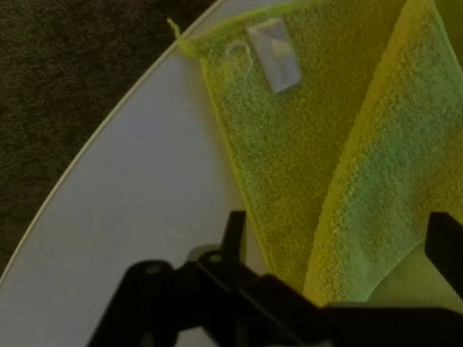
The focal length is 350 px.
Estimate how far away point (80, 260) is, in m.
0.23
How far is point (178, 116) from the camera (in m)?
0.21
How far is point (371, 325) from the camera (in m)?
0.09
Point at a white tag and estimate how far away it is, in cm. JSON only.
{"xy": [275, 55], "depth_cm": 19.8}
